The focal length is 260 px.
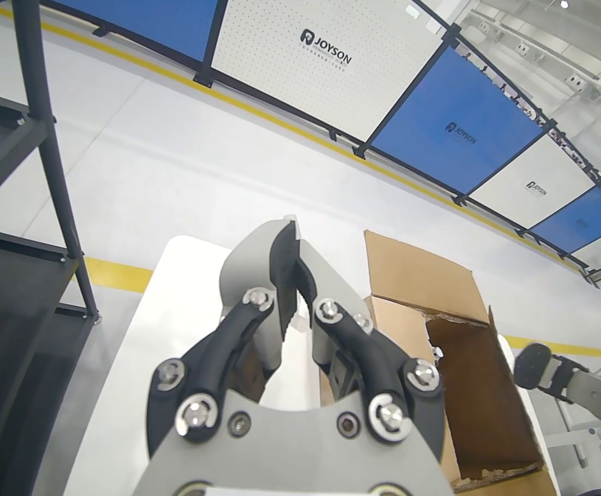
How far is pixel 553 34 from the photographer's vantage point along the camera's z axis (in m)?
3.325

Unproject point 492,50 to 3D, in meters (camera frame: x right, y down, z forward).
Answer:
(2.737, -2.818, 3.462)

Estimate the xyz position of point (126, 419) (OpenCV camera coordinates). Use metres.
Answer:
(-0.212, 0.210, 0.305)

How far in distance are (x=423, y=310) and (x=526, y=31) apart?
5.370 m

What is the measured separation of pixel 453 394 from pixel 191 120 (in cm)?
184.9

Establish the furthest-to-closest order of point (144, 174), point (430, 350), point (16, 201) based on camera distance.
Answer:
1. point (144, 174)
2. point (16, 201)
3. point (430, 350)

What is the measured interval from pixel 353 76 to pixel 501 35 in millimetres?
3254

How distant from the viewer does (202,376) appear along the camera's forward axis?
7.3 cm

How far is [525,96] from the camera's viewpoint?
2.045 meters

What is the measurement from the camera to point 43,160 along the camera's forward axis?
1.150 feet

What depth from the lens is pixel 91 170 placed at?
1108 mm

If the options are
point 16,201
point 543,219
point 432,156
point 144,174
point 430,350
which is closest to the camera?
point 430,350

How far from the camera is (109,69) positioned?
152.1cm

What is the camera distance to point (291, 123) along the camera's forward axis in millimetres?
2180

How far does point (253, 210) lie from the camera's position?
4.693 feet

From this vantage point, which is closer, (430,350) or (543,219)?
(430,350)

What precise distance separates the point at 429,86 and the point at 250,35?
1410 millimetres

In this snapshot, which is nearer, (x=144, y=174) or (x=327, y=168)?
(x=144, y=174)

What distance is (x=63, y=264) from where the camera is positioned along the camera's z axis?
0.527m

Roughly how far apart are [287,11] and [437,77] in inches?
47.81

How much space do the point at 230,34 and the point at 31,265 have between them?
75.61 inches

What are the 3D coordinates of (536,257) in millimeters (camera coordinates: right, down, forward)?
(3003, 120, 3234)

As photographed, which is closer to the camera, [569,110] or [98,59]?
[98,59]
